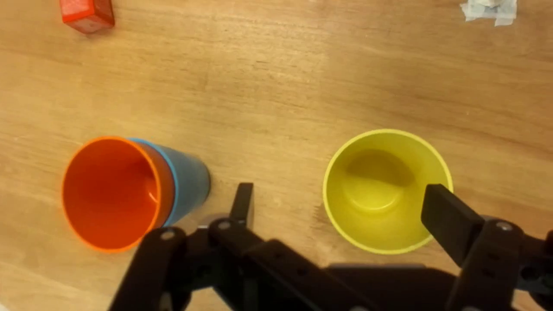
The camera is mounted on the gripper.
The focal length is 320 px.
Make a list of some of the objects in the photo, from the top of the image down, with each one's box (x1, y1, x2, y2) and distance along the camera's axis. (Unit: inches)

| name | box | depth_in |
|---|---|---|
| orange cup | [62, 136, 175, 253] | 10.3 |
| blue cup | [129, 138, 210, 226] | 10.1 |

